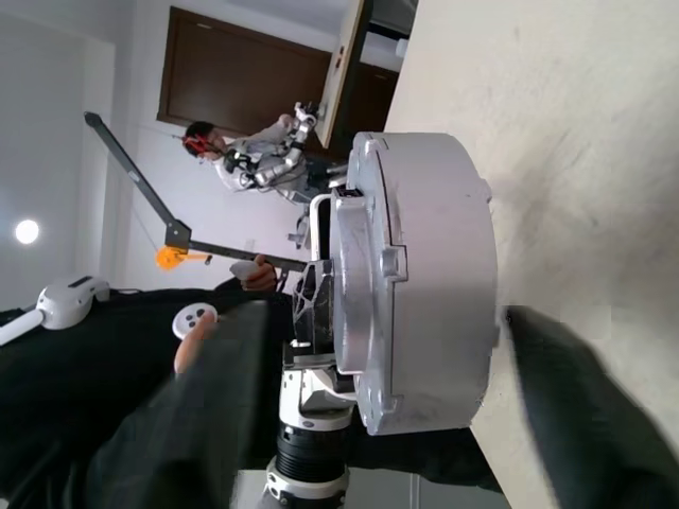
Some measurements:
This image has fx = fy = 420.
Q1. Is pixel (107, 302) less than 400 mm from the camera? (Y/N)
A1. N

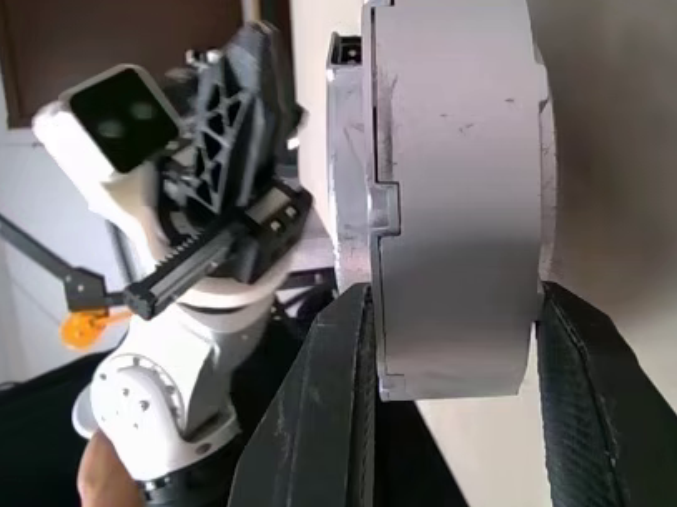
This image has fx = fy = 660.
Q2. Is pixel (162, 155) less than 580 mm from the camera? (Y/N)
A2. Y

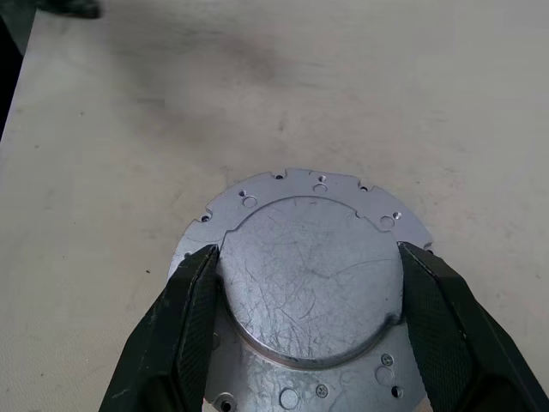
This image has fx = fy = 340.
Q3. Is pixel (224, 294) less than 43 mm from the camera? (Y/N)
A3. N

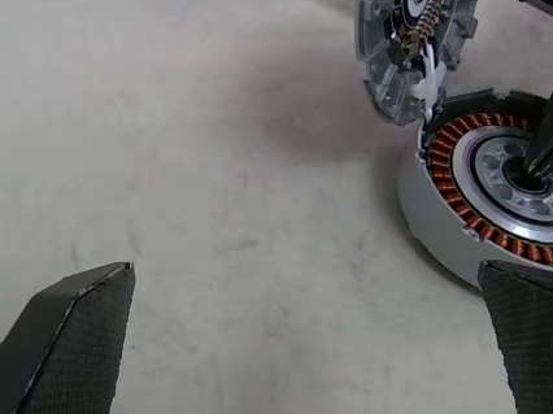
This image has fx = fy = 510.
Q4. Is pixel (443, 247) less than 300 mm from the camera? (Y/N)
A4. Y

